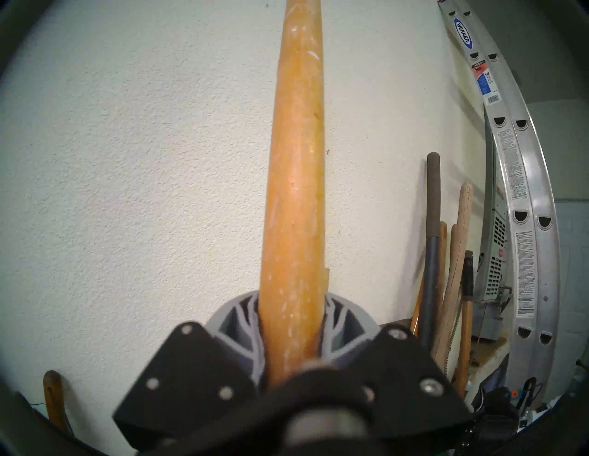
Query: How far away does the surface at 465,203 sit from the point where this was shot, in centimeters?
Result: 51.8 centimeters
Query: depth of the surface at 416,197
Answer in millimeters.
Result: 586 millimeters
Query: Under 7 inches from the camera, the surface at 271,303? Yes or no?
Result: yes
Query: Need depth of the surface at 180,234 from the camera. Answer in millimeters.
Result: 298 millimeters
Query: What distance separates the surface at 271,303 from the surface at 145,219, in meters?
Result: 0.258 meters
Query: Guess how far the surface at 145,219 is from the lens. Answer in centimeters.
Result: 27.4 centimeters
